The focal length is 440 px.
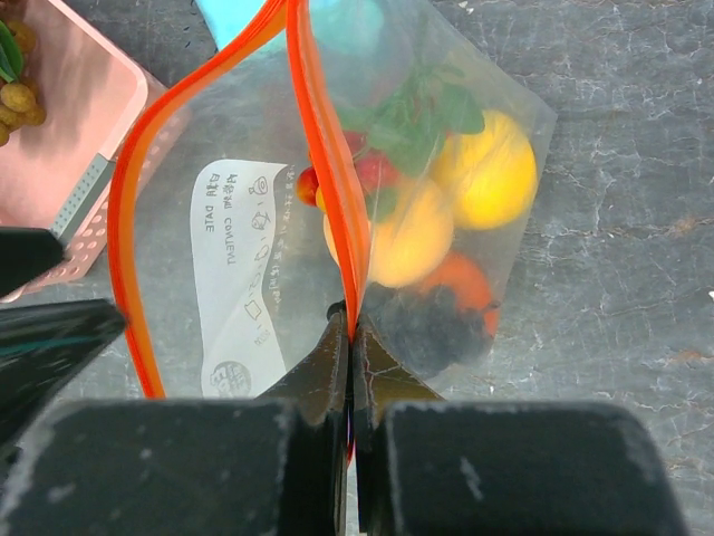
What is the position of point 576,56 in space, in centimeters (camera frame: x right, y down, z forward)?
(16.6, -16.1, 32.6)

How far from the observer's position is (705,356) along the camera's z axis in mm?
328

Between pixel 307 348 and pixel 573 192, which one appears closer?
pixel 573 192

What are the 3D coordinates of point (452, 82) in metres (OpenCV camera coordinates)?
(0.075, -0.147, 0.341)

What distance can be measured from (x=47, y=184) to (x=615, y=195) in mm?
493

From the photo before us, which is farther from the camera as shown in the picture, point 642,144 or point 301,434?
point 642,144

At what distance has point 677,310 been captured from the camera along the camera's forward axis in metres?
0.328

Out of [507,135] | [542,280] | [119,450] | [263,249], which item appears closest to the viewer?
[119,450]

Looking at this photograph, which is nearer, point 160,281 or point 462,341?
point 462,341

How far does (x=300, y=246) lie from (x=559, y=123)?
226 millimetres

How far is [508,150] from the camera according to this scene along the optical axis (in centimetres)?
31.7

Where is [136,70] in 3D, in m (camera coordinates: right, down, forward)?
(-0.150, -0.135, 0.293)

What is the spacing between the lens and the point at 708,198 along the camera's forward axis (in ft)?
1.048

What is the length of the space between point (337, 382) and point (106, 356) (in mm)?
401

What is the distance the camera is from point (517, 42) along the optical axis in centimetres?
33.2

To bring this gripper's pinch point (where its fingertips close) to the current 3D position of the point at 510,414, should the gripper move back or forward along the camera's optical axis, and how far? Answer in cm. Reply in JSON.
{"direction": "back", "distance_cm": 11.6}

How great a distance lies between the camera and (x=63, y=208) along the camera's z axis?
0.310 metres

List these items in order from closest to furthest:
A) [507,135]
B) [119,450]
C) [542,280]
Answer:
[119,450], [507,135], [542,280]

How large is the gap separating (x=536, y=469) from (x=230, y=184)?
374mm

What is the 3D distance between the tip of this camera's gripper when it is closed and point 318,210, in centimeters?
22.8

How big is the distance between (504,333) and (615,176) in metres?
0.146

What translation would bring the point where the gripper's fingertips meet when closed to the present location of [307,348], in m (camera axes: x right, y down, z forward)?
(-0.041, 0.052, 0.228)

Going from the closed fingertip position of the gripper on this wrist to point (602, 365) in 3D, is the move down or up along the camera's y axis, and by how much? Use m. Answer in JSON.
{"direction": "down", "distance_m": 0.059}

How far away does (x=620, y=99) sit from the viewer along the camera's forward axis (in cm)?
32.4

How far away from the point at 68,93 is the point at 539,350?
0.468 meters

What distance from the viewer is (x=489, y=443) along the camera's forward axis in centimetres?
3.2

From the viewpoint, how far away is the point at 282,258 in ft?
1.226
